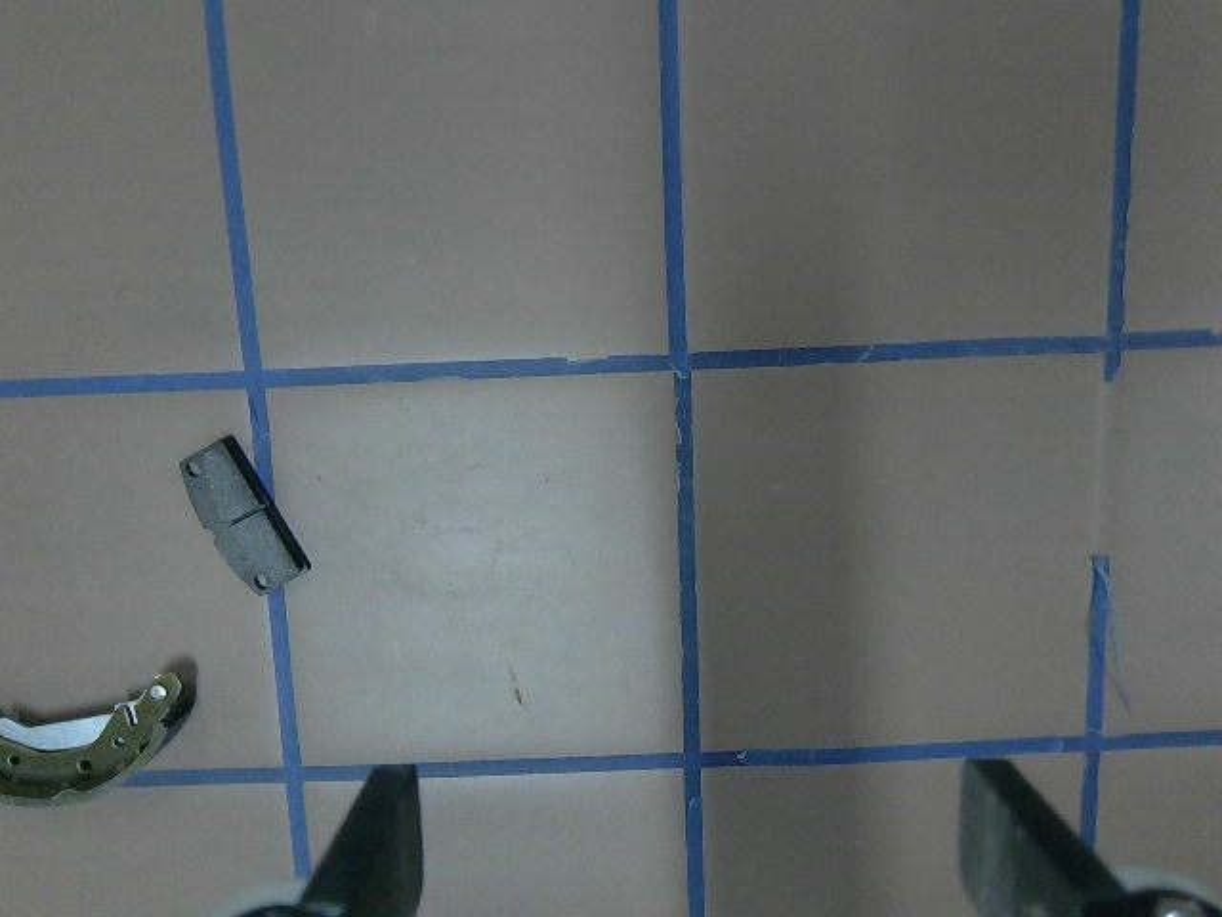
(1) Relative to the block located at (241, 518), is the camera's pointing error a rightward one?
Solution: Yes.
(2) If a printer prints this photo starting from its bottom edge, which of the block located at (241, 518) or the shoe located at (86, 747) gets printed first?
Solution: The shoe.
